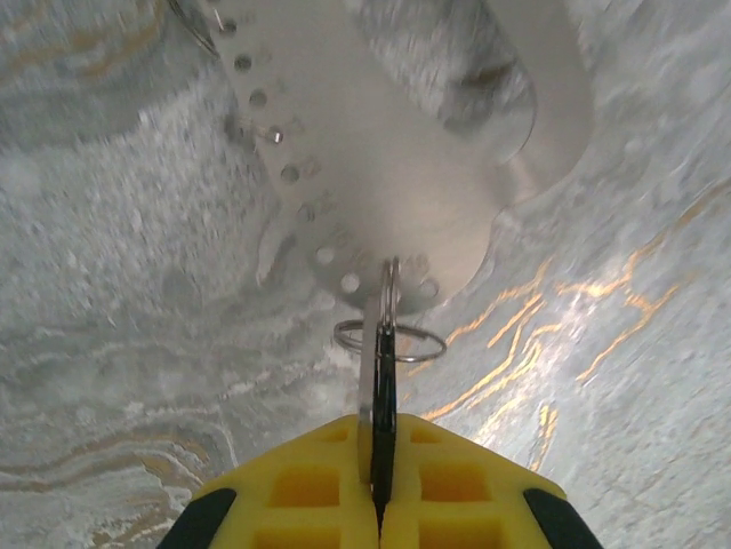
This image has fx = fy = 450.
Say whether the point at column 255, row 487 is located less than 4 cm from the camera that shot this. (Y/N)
N
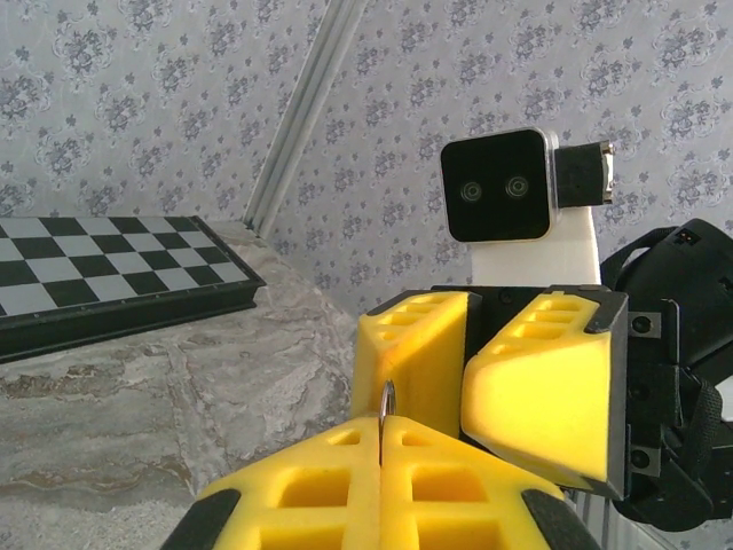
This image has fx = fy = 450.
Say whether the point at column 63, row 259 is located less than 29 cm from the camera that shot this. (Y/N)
N
